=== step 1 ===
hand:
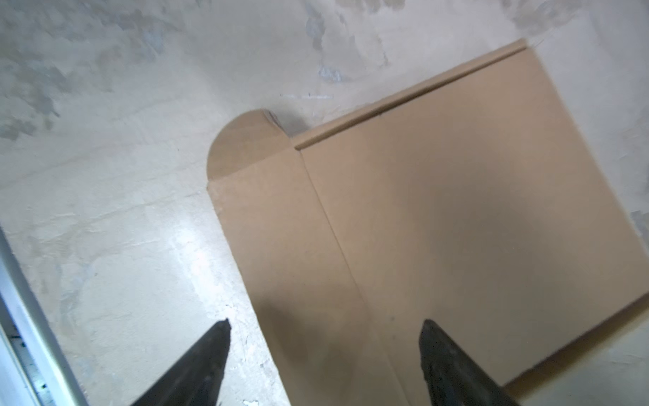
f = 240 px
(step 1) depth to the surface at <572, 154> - 13.6 centimeters
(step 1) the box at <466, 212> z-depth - 12.7 centimeters
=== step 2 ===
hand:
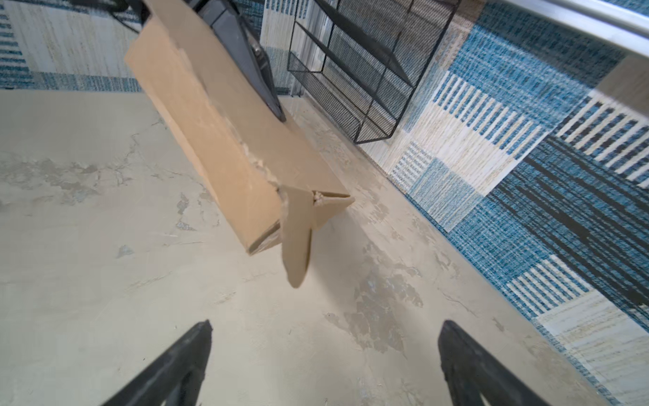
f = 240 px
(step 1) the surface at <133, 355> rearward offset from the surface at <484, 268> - 3.1 centimeters
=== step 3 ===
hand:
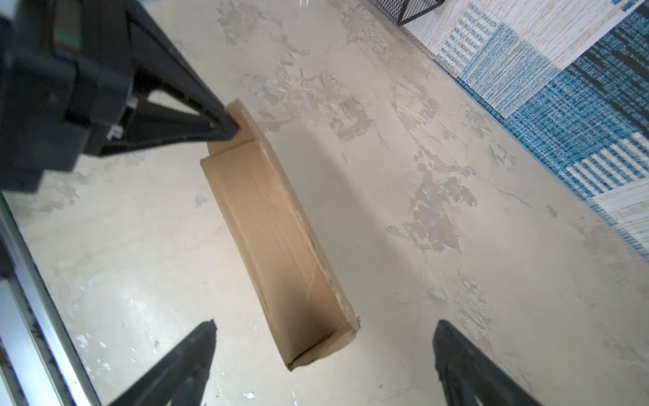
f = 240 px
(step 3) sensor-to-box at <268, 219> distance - 16.9 centimeters
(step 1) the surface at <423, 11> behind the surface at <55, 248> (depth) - 4.0 centimeters
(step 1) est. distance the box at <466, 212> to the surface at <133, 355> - 21.8 centimeters
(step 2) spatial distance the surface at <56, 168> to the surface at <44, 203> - 6.4 centimeters
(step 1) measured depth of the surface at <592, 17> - 20.9 centimeters
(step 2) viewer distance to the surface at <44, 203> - 30.3 centimeters
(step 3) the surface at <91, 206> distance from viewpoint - 30.0 centimeters
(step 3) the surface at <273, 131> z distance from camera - 38.5 centimeters
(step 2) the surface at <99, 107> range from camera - 44.8 centimeters
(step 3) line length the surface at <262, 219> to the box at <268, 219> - 0.4 centimeters
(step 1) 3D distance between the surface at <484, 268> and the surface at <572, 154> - 8.2 centimeters
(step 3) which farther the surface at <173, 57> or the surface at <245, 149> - The surface at <245, 149>
